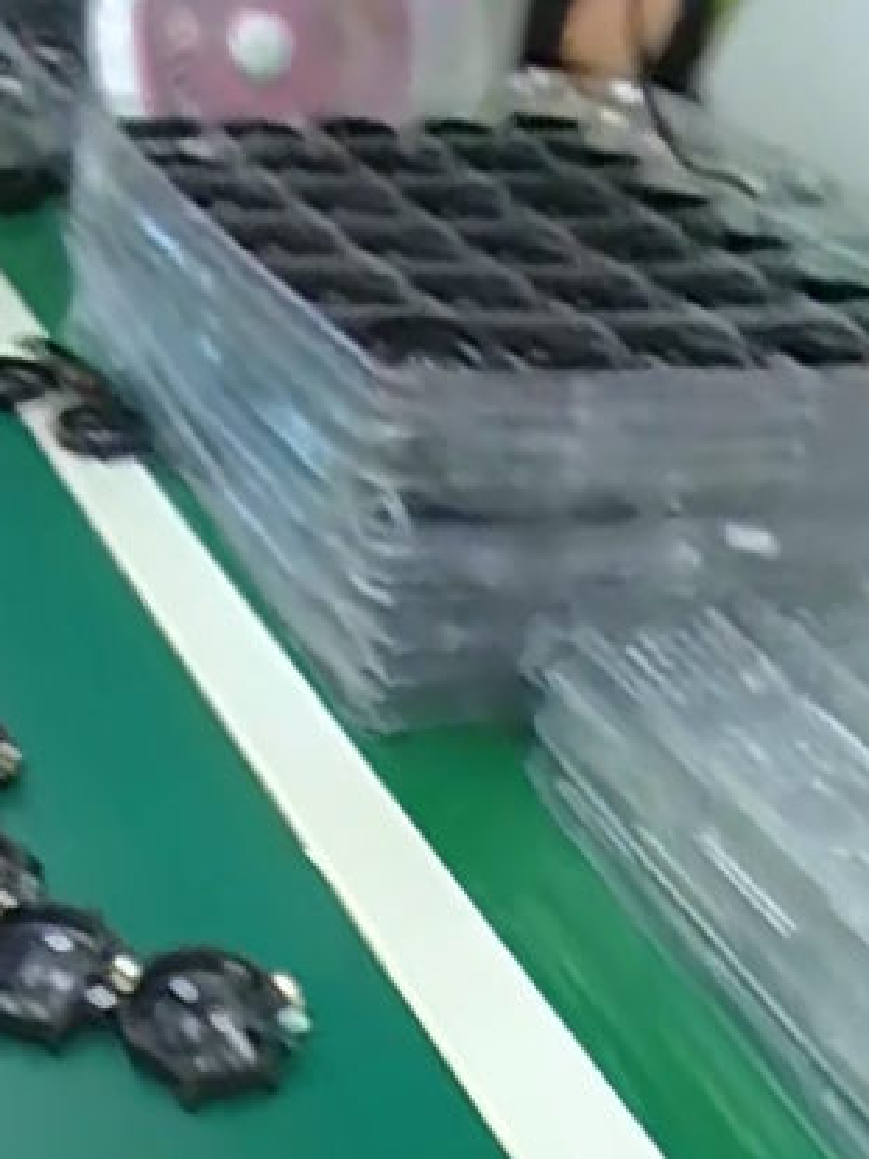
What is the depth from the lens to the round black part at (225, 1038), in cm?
47.6
